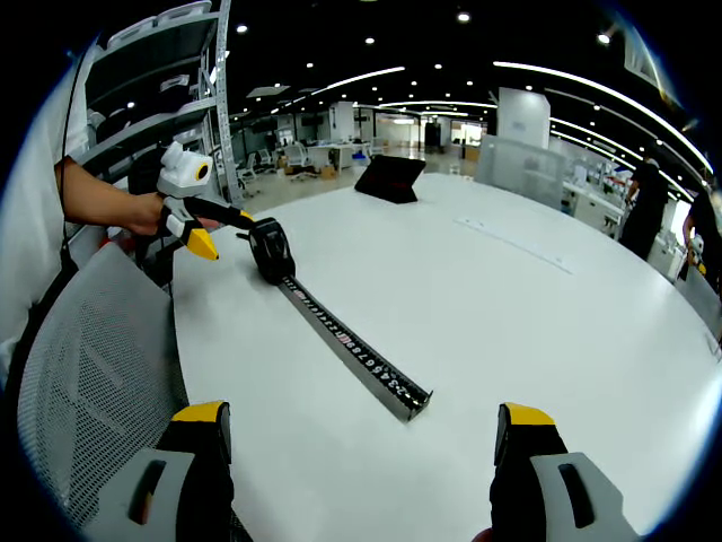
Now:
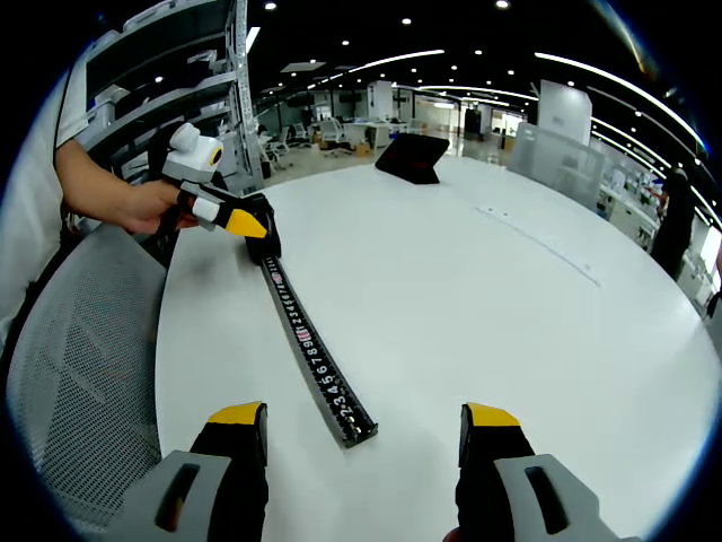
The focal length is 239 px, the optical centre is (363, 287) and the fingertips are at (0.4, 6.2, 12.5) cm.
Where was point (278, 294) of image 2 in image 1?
[306, 307]
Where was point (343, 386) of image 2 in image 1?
[393, 372]
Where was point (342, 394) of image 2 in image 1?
[394, 378]
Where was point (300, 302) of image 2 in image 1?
[330, 312]
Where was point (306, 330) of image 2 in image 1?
[344, 334]
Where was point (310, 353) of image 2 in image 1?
[355, 352]
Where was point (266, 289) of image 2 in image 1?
[290, 305]
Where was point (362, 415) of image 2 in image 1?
[416, 390]
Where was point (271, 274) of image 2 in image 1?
[293, 292]
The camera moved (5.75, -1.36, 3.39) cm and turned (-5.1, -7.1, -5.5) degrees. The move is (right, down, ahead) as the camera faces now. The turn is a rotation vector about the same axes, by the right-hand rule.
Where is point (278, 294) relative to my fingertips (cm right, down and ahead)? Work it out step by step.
Match in image 1: (306, 307)
Lens distortion: small
Without the rotation = (306, 307) rotated by (5.1, 7.1, 5.5) degrees = (336, 281)
Parallax in x = 336 - 278 = 58 px
Pixels from centre = 336 - 363 = -27 px
Depth = (focal length · move right - pixels from centre · move ahead) / parallax = (239 · 5.75 - (-27) · 3.39) / 58 = (1374.25 - (-91.53)) / 58 = 1465.78 / 58 = 25.3 cm
Right of the camera ≈ -9.5 cm
Down from the camera ≈ 0.7 cm
Offset = (right, down, depth) - fingertips = (-9.5, 0.7, 25.3) - (0.4, 6.2, 12.5) = (-9.9, -5.5, 12.8) cm
Is that point where the fingertips would close? no
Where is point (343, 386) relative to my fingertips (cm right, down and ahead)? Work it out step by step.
Match in image 1: (393, 372)
Lens distortion: small
Without the rotation = (393, 372) rotated by (5.1, 7.1, 5.5) degrees = (415, 354)
Parallax in x = 415 - 343 = 72 px
Pixels from centre = 415 - 363 = 52 px
Depth = (focal length · move right - pixels from centre · move ahead) / parallax = (239 · 5.75 - 52 · 3.39) / 72 = (1374.25 - 176.28) / 72 = 1197.97 / 72 = 16.6 cm
Right of the camera ≈ -1.5 cm
Down from the camera ≈ 7.3 cm
Offset = (right, down, depth) - fingertips = (-1.5, 7.3, 16.6) - (0.4, 6.2, 12.5) = (-1.9, 1.1, 4.1) cm
Is that point where the fingertips would close? no
